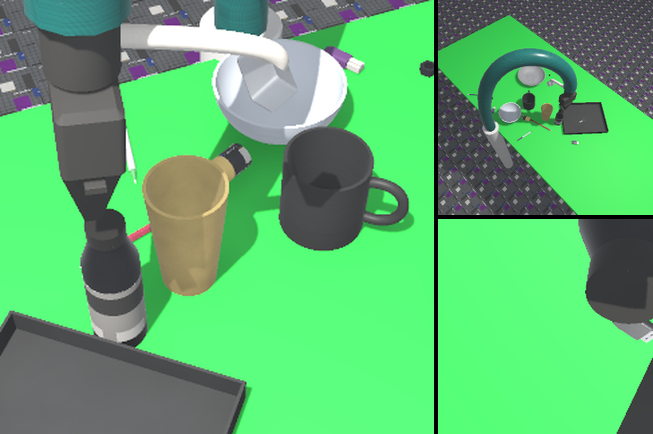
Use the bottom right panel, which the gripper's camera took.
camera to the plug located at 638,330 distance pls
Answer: Around 348 mm.
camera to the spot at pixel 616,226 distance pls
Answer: Around 154 mm.
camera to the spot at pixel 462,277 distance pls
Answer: Around 350 mm.
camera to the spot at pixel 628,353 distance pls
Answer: Around 384 mm.
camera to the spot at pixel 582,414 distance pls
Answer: Around 468 mm.
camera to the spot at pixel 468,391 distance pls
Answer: Around 466 mm.
